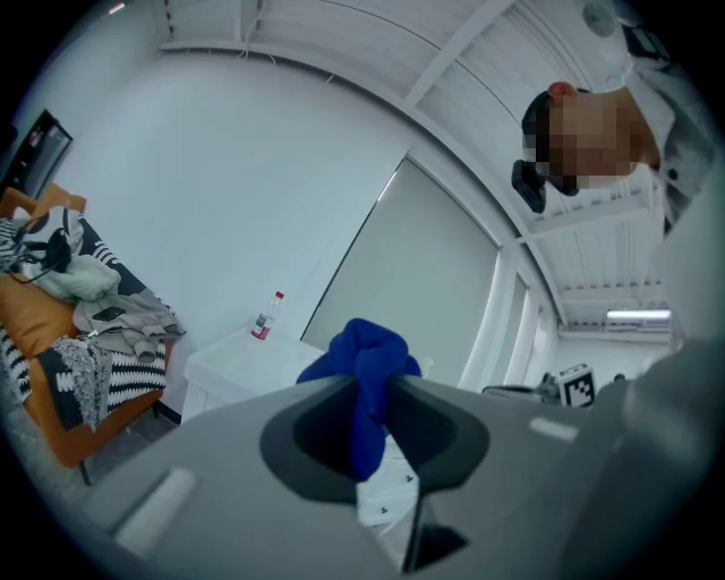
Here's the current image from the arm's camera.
Along the camera's viewing axis, the blue cloth at (365,363) is 101 millimeters out.
The distance between the lens and point (380,249) is 1166 millimeters.
The distance between the lens and point (448,249) is 1412 millimeters.
In the real scene, point (316,173) and the blue cloth at (365,363) are separated by 1087 millimeters, point to point.
